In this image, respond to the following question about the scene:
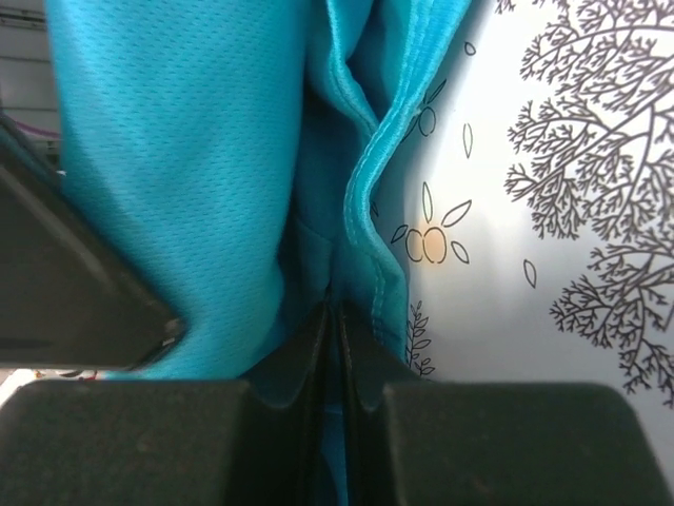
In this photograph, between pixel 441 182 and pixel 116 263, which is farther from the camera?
pixel 441 182

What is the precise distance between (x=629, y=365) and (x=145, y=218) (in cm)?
8.8

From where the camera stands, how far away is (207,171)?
0.079m

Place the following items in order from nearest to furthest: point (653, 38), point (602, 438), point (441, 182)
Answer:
1. point (602, 438)
2. point (653, 38)
3. point (441, 182)

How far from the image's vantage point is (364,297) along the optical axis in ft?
0.406

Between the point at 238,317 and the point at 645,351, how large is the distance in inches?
2.93

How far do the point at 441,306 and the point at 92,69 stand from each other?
0.298 ft

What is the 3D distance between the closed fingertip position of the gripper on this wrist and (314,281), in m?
0.022

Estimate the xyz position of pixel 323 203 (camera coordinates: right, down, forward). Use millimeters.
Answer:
(-4, -16, 122)

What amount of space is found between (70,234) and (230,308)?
3.2 centimetres

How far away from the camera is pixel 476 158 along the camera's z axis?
0.092 metres

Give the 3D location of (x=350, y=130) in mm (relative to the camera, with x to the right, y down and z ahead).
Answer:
(3, -35, 112)

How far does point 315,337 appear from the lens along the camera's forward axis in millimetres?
110

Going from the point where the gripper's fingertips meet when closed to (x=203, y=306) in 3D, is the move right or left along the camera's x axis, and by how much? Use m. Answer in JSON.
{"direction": "left", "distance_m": 0.025}

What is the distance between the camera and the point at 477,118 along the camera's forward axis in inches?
3.57

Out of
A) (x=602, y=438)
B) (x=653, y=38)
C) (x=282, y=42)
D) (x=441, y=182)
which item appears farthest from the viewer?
(x=441, y=182)

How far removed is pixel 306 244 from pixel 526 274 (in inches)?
2.53

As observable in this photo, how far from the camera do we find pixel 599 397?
0.108 feet

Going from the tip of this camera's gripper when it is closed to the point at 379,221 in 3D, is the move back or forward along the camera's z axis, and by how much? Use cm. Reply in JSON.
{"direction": "back", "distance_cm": 2.1}

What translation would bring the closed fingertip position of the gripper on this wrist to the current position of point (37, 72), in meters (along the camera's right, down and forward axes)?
(-1.399, -0.884, 1.760)

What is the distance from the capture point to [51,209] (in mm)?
70

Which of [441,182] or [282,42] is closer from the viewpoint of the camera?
[282,42]

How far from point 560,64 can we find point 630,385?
0.057 metres

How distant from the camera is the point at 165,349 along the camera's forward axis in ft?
0.256

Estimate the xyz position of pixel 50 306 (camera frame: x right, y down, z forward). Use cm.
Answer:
(-4.9, 0.8, 7.0)

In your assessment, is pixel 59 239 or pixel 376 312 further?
pixel 376 312

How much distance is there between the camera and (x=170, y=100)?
0.073 m
